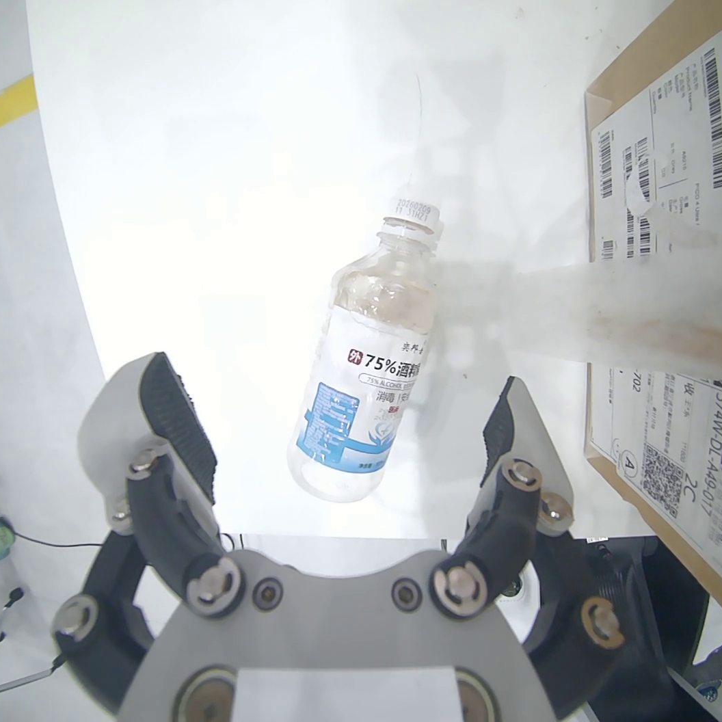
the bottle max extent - 17.3 centimetres
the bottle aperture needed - 5.7 centimetres
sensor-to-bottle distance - 17.0 centimetres
